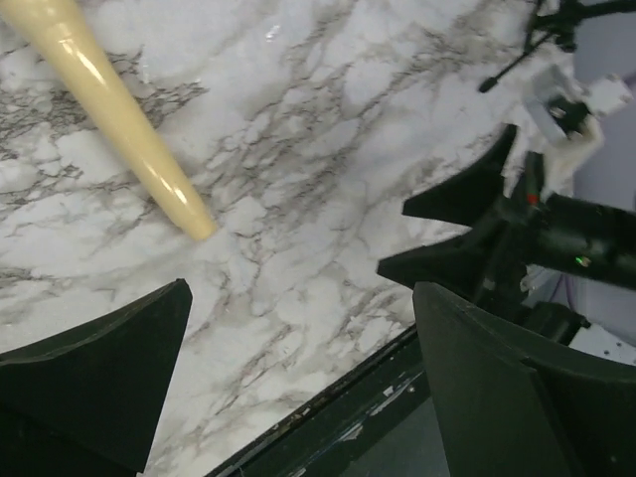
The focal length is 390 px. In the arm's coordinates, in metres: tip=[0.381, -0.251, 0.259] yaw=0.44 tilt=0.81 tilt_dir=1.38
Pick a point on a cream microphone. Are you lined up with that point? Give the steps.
Cream microphone: at (54, 25)
Where the gripper would land if lowered vertically: (179, 212)
Offset right in the image ~ -0.070 m
Offset up in the image ~ 0.129 m
Image right, in the arm's axes = (cos(yaw), sin(yaw)) = (cos(0.44), sin(0.44)) = (0.905, 0.426)
Image up, in the arm's axes = (-sin(yaw), cos(yaw)) = (-0.426, 0.905)
Move = offset right * image right + offset up * image up = -0.070 * (0.905, 0.426) + 0.129 * (-0.426, 0.905) = (-0.118, 0.087) m
Goal = tip + move = (0.381, -0.251) + (-0.118, 0.087) = (0.263, -0.164) m
Length of the move = sqrt((-0.118)**2 + 0.087**2) = 0.147 m
Lined up (within 0.02 m)? 0.147 >= 0.02, so no
